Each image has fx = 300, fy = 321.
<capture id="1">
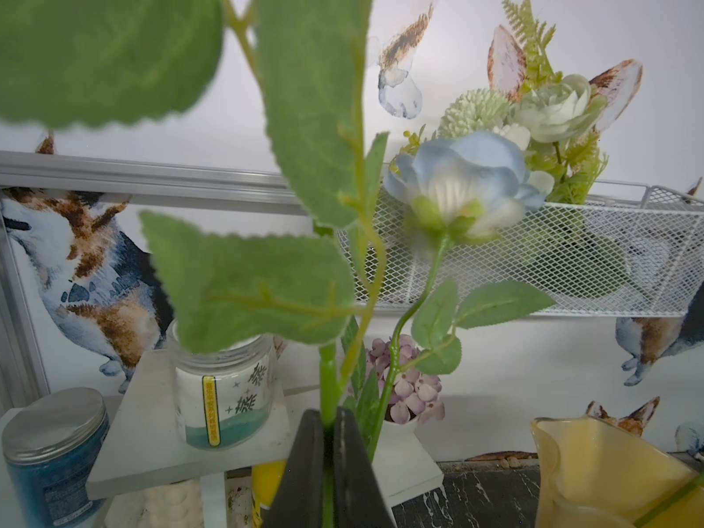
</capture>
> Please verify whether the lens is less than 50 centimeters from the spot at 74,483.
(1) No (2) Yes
2
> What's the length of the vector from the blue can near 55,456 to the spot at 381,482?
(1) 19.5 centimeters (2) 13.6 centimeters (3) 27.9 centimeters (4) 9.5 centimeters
3
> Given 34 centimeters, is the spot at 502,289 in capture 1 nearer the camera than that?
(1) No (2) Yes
2
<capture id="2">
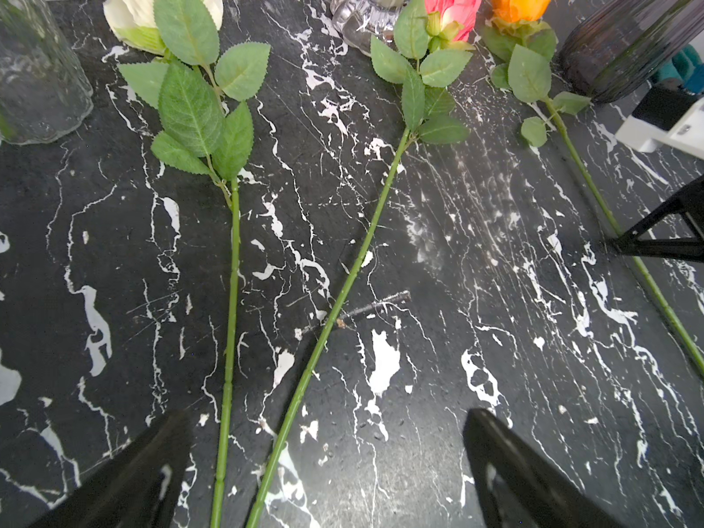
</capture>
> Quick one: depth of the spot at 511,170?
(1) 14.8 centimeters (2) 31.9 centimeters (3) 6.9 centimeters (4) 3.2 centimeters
2
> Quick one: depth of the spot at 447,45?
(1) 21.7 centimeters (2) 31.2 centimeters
2
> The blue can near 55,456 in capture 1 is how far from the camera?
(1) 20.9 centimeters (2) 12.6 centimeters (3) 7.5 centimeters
1
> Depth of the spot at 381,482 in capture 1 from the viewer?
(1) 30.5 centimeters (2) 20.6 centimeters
1
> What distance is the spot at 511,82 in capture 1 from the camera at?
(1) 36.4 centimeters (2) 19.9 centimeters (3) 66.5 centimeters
1
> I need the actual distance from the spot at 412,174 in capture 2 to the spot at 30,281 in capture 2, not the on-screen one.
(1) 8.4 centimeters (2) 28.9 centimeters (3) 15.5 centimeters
2
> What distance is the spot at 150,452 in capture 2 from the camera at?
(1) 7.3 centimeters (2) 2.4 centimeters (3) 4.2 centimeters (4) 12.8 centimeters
1
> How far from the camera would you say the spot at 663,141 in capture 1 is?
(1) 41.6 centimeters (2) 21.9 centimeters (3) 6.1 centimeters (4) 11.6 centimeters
1
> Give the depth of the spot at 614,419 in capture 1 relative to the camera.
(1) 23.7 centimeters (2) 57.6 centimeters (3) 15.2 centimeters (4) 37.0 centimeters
2
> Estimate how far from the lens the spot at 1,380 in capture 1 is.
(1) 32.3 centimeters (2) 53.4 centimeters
1
